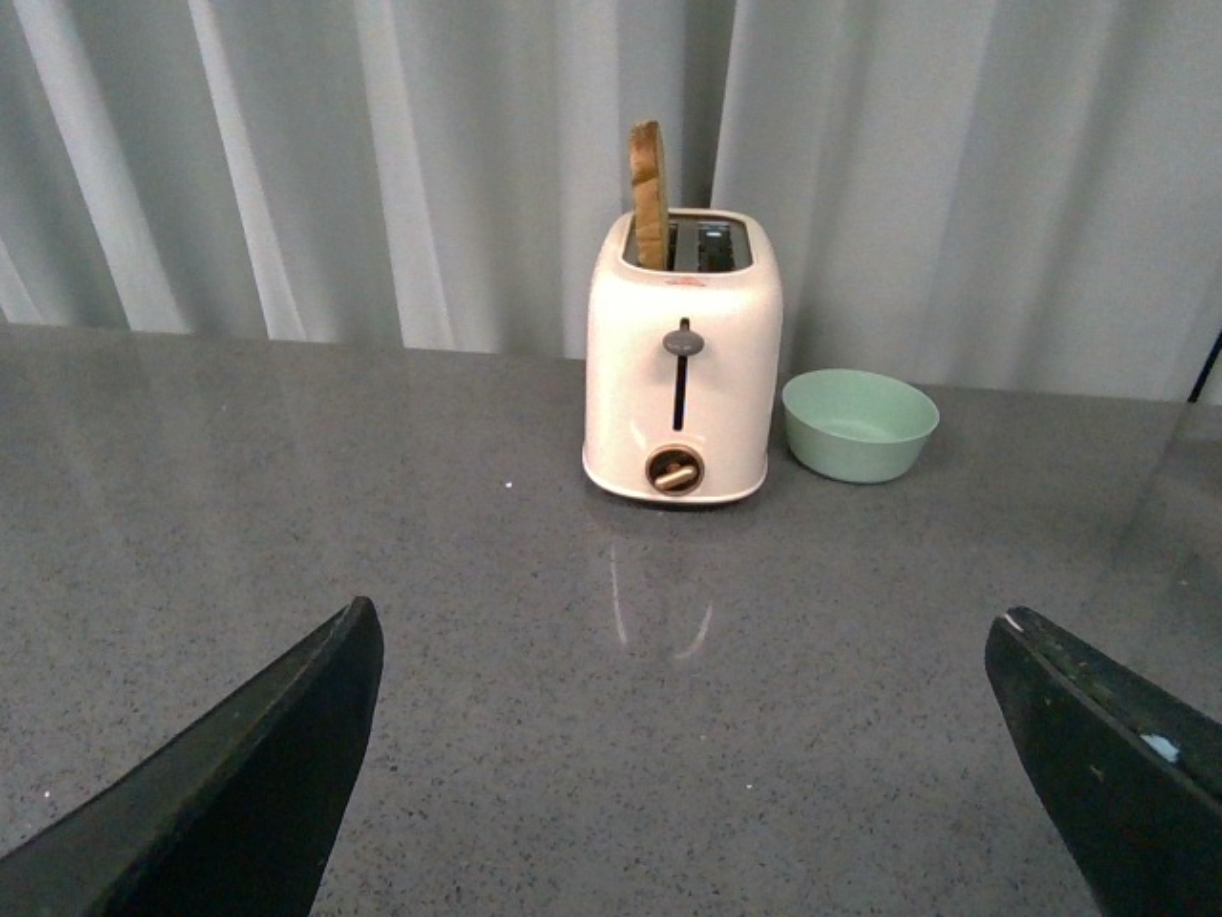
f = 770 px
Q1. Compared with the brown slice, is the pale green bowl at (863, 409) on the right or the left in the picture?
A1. right

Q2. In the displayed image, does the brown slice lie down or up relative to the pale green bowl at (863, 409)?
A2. up

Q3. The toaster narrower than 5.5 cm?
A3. no

